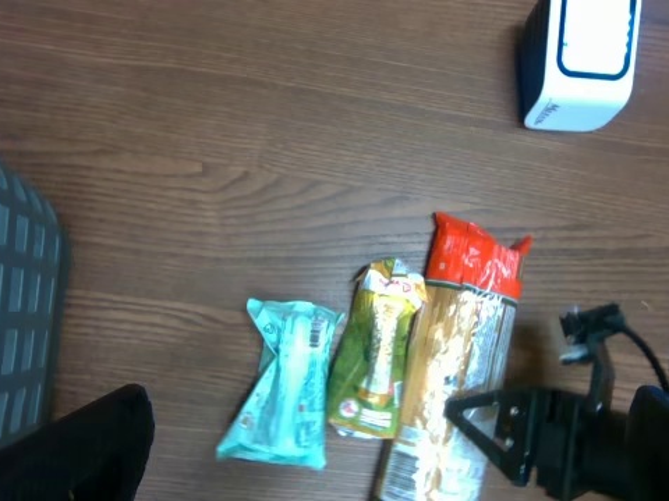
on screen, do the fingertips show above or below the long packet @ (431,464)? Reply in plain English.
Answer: The fingertips appear above the long packet @ (431,464) in the picture.
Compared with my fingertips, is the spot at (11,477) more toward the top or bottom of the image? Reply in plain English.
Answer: The spot at (11,477) is closer to the bottom edge than the fingertips.
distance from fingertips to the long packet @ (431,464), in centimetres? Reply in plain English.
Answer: The distance from the fingertips to the long packet @ (431,464) is 28.9 cm.
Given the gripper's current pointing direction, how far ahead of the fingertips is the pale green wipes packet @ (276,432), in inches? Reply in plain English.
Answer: The pale green wipes packet @ (276,432) lies ahead of the gripper tips, along the gripper axis, by 6.9 in.
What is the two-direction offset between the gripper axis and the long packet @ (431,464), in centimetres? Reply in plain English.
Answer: The sideways and vertical offset from the gripper's axis to the long packet @ (431,464) is 3.8 cm right and 23.0 cm down.
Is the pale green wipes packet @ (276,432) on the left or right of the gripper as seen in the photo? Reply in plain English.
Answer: In this image, the pale green wipes packet @ (276,432) sits on the gripper's left.
